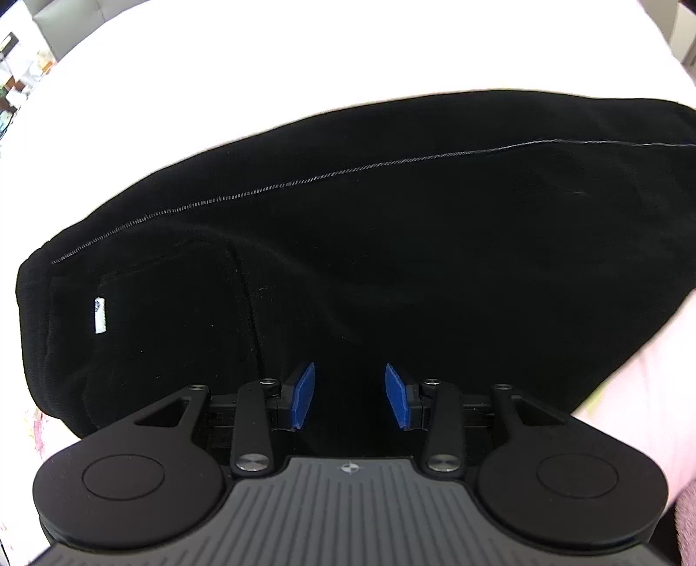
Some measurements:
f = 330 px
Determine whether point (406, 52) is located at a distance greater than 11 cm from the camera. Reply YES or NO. YES
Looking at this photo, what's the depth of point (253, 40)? 30.2 cm
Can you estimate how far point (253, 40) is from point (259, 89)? 11.4 cm
